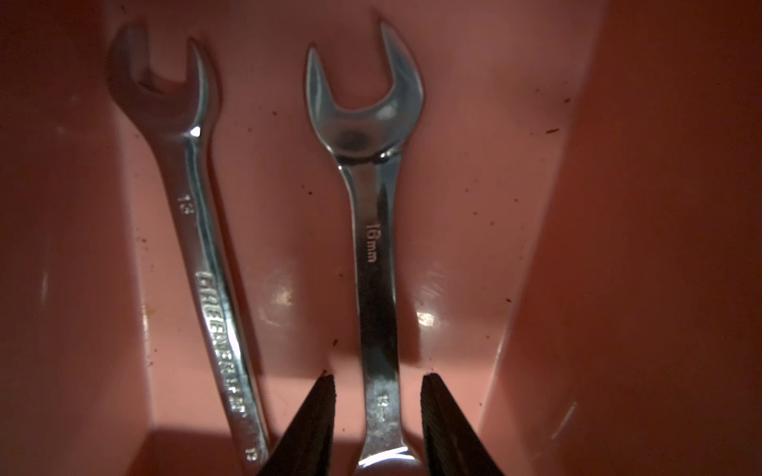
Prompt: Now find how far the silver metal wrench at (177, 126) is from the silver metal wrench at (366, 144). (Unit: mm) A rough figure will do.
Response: 51 mm.

